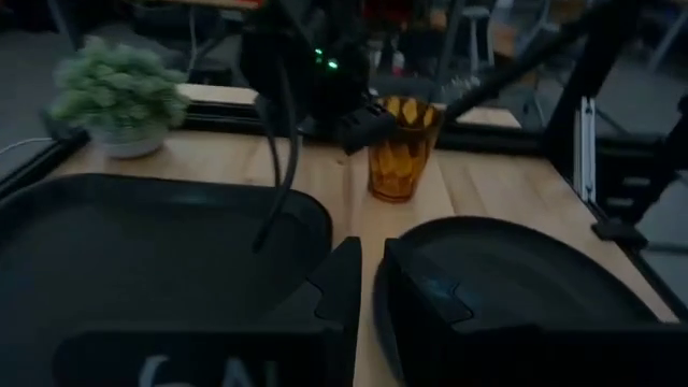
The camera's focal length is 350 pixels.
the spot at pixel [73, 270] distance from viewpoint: 33.1cm
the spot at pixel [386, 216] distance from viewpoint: 43.0cm
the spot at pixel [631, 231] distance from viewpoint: 42.7cm
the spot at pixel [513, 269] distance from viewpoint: 36.5cm
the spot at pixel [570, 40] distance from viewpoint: 45.3cm
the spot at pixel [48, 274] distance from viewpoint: 32.5cm
